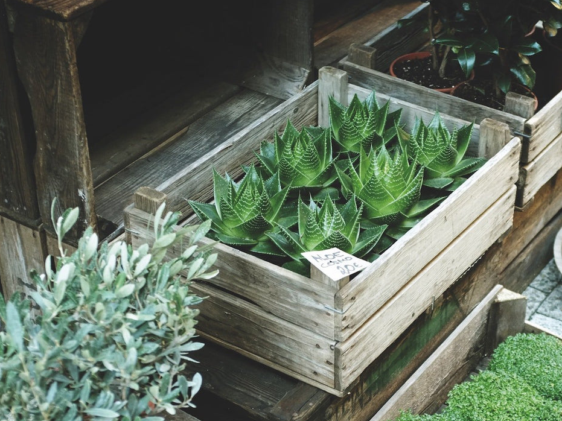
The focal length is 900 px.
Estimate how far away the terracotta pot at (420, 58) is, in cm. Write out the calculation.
Edges: (391, 62), (459, 84)
True size ≈ 32.0 cm
Size in pixels = sqrt((459 - 391)^2 + (84 - 62)^2) = 71 px
Depth = focal length * true size / size in pixels = 900 * 32.0 / 71 = 405.6 cm
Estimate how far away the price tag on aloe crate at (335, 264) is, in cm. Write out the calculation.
Edges: (301, 253), (369, 264)
True size ≈ 20.6 cm
Size in pixels = sqrt((369 - 301)^2 + (264 - 253)^2) = 69 px
Depth = focal length * true size / size in pixels = 900 * 20.6 / 69 = 268.7 cm
